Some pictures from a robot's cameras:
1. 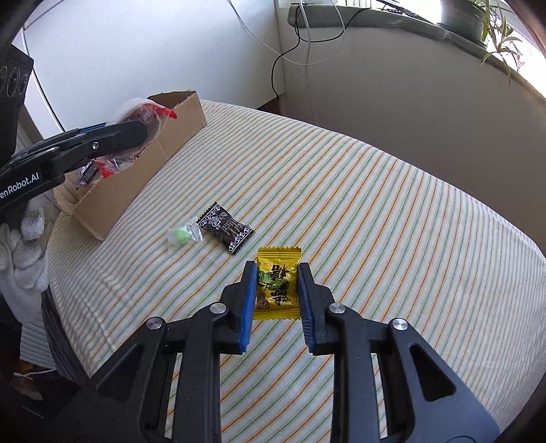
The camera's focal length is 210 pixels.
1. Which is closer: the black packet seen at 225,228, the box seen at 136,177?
The black packet, by the look of it.
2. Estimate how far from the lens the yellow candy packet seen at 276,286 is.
I'd say 111 mm.
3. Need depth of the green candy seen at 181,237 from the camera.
The green candy seen at 181,237 sits about 181 mm away.
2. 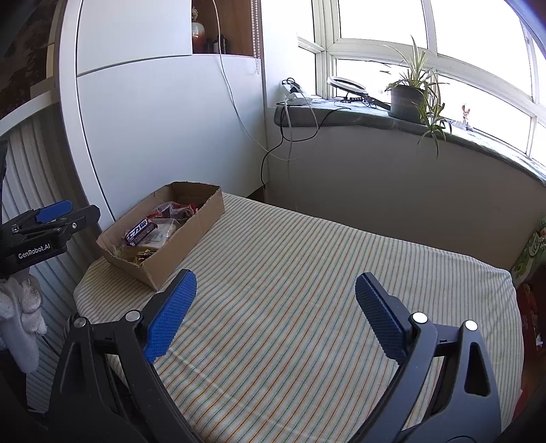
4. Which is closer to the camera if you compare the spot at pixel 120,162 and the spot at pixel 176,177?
Pretty sure it's the spot at pixel 120,162.
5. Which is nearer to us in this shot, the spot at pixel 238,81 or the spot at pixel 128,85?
The spot at pixel 128,85, it seems.
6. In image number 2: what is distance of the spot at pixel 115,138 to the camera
It's roughly 325 mm from the lens.
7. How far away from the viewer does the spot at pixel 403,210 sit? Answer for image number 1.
It's about 178 mm away.
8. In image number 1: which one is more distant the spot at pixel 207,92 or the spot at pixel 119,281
The farther one is the spot at pixel 207,92.
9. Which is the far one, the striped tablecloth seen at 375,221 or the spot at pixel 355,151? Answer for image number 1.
I'd go with the spot at pixel 355,151.
